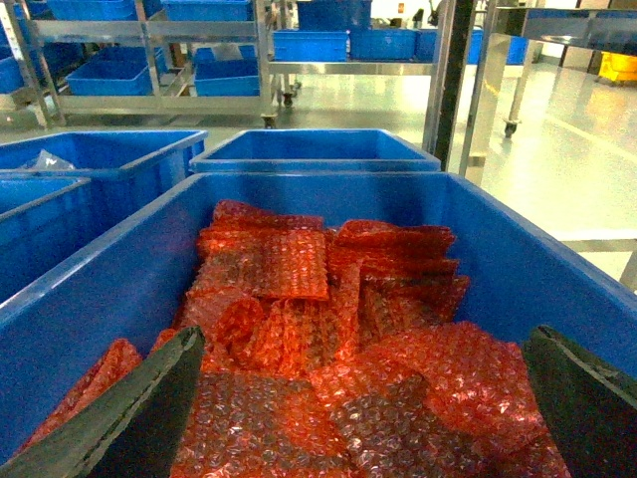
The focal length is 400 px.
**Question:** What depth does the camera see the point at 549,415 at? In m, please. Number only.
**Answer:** 0.091

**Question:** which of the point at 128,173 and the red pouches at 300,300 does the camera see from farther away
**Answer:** point at 128,173

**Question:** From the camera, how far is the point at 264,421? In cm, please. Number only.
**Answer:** 23.2

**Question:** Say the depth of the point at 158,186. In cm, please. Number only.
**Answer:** 68.8

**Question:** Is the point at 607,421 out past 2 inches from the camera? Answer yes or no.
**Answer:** yes

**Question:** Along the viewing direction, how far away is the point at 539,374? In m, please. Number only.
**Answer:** 0.095

